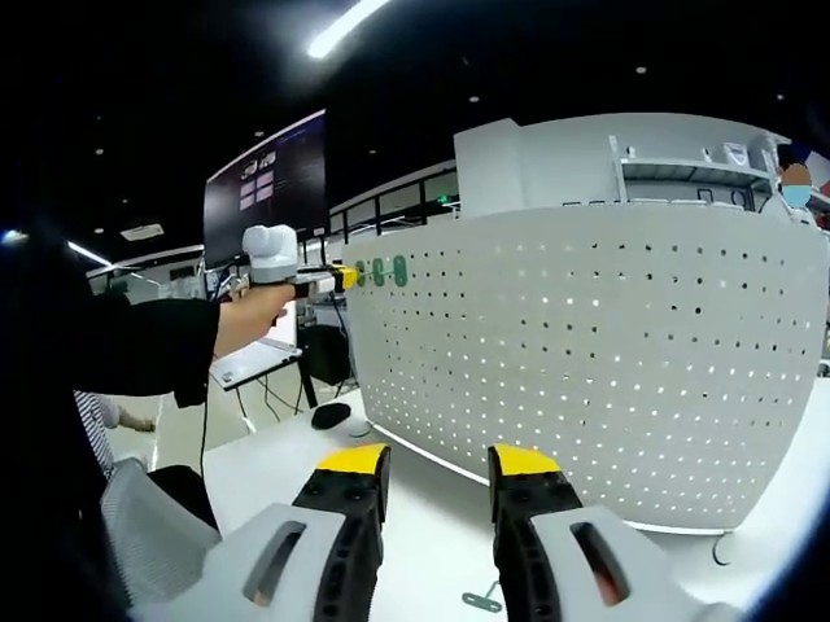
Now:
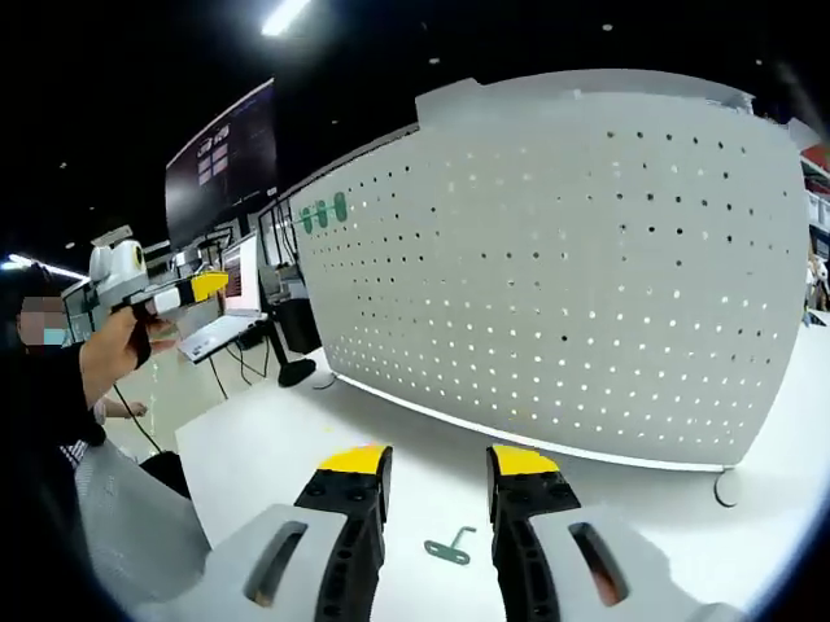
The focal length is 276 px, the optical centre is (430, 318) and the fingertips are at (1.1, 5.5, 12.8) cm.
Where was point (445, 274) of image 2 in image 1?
[485, 335]
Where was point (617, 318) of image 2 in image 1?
[635, 387]
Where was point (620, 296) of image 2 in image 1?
[639, 368]
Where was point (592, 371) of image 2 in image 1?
[608, 431]
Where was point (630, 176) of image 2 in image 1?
[659, 261]
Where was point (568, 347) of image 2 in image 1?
[589, 409]
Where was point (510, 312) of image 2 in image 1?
[540, 374]
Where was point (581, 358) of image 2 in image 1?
[599, 419]
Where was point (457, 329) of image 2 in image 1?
[490, 385]
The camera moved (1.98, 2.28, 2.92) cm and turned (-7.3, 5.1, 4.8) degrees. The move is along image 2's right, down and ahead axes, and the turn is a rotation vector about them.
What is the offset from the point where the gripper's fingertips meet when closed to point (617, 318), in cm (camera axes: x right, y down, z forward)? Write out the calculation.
Same point in image 1: (635, 387)
Lens distortion: too large to triangulate
Estimated depth ≈ 19.5 cm
Right of the camera ≈ 16.0 cm
Down from the camera ≈ 0.0 cm
From the fingertips = (right, down, depth) - fingertips = (16.0, 0.0, 19.5) - (1.1, 5.5, 12.8) = (14.9, -5.5, 6.7) cm
Between the fingers? no
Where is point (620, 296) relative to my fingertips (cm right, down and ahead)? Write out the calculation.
Same point in image 1: (639, 368)
Lens distortion: too large to triangulate
Estimated depth ≈ 18.8 cm
Right of the camera ≈ 15.7 cm
Down from the camera ≈ -1.9 cm
From the fingertips = (right, down, depth) - fingertips = (15.7, -1.9, 18.8) - (1.1, 5.5, 12.8) = (14.6, -7.4, 6.0) cm
Between the fingers? no
